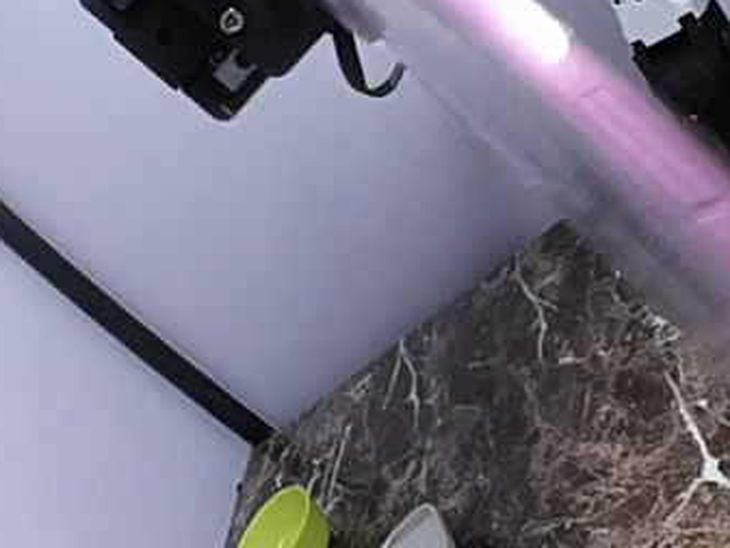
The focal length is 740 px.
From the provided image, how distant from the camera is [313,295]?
97.3 centimetres

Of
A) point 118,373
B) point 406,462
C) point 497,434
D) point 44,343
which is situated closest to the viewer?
point 497,434

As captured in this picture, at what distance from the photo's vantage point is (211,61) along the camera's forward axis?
0.215 m

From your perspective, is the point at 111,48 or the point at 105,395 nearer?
the point at 111,48

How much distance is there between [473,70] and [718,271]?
1.48 inches

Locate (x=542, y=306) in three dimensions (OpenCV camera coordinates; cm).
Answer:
(16.9, 3.1, 69.2)

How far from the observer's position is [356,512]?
0.695 m

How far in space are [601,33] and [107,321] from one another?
0.738 metres

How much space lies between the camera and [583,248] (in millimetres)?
704

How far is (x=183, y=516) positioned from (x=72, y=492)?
0.158 meters

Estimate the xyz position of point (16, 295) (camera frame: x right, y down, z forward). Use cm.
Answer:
(-46.5, 2.6, 91.9)

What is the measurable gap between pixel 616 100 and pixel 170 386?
102.3 centimetres

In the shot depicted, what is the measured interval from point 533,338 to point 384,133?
12.33 inches

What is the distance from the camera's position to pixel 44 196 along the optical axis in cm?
93.9

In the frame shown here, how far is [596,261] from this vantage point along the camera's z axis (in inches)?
26.43

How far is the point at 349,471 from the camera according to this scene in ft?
2.487

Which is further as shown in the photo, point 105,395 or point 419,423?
point 105,395

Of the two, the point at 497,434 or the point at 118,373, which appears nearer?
the point at 497,434

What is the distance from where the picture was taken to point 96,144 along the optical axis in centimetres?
89.1

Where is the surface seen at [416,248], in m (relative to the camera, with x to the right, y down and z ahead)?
(0.064, -0.032, 0.917)

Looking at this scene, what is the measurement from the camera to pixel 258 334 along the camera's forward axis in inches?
40.14

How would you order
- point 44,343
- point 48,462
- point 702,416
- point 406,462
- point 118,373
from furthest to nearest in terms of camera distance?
point 118,373 > point 44,343 > point 48,462 > point 406,462 > point 702,416

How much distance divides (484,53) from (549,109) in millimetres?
10
